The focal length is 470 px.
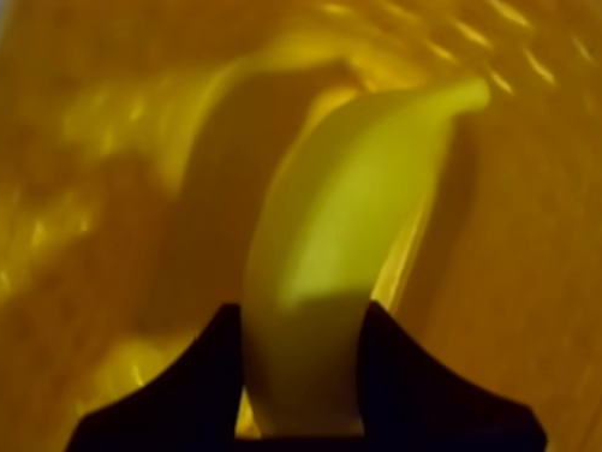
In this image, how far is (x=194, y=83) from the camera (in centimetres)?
16.7

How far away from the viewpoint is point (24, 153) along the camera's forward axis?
0.10 m

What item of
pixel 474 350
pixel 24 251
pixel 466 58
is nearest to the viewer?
pixel 24 251

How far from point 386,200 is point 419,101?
0.101 ft

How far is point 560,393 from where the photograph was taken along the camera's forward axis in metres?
0.13

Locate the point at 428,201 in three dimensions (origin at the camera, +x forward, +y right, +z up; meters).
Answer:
(0.197, 0.055, 0.011)

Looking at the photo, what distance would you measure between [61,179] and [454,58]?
143mm

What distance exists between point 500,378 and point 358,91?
0.420 ft

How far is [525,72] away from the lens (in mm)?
143

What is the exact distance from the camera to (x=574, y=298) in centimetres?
13.8

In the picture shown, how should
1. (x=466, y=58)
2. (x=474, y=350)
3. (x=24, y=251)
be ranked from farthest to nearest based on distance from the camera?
(x=474, y=350) > (x=466, y=58) > (x=24, y=251)

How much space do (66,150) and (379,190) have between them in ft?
0.28

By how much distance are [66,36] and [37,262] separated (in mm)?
67

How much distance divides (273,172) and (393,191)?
0.263 ft

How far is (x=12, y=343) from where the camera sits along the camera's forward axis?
11.6cm

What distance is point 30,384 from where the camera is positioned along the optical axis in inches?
5.07

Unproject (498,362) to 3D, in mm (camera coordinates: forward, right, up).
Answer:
(165, 78, -53)

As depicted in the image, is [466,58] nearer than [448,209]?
Yes

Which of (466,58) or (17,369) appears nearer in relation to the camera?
(17,369)

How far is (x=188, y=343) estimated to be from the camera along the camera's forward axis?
19.1cm

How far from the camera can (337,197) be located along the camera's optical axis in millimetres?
106

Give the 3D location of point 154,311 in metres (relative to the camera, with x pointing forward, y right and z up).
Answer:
(0.184, -0.061, -0.036)

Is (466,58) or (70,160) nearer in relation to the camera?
(70,160)
